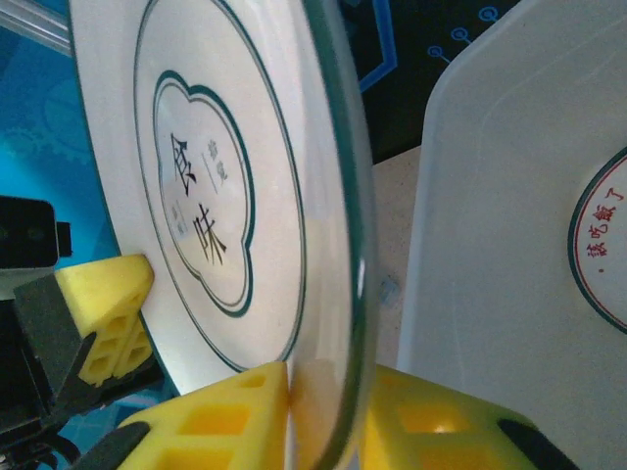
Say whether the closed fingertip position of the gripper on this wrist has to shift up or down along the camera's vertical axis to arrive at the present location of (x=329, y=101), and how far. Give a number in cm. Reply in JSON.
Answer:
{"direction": "up", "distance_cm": 5.3}

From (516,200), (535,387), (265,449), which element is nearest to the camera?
(265,449)

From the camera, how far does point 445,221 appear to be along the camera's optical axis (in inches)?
10.88

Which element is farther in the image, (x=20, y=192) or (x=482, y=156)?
(x=20, y=192)

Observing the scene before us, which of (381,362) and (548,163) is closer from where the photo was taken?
(548,163)

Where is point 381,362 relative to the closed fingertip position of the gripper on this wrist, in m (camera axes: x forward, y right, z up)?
(0.443, 0.092, -0.139)

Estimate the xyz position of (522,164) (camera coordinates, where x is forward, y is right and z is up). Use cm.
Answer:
(30.6, 16.7, 6.0)

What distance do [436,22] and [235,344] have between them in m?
0.41

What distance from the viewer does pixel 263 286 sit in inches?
4.22

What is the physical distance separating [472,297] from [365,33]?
0.34 m

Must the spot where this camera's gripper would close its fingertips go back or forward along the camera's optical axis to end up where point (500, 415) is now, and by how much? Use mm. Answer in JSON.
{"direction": "back", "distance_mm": 29}

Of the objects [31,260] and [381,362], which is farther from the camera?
[381,362]

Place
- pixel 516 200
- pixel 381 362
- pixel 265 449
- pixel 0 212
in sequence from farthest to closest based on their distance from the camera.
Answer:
pixel 381 362
pixel 516 200
pixel 0 212
pixel 265 449

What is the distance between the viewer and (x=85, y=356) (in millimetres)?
168

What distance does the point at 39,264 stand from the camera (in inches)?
8.61

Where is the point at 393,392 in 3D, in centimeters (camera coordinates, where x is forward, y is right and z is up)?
(7.3, 1.5, -2.9)

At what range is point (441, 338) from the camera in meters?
0.25

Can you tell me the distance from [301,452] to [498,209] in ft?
0.90

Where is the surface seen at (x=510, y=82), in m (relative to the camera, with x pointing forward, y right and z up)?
(0.254, 0.131, 0.105)

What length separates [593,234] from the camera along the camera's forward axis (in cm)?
32.1

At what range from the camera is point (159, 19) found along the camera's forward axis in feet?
0.38

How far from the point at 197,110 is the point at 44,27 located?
626mm

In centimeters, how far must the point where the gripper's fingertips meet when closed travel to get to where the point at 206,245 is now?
6.7

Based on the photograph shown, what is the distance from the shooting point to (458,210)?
0.934ft

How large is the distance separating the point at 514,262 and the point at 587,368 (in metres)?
0.10

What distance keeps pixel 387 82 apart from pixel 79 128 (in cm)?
47.1

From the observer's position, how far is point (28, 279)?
0.21 m
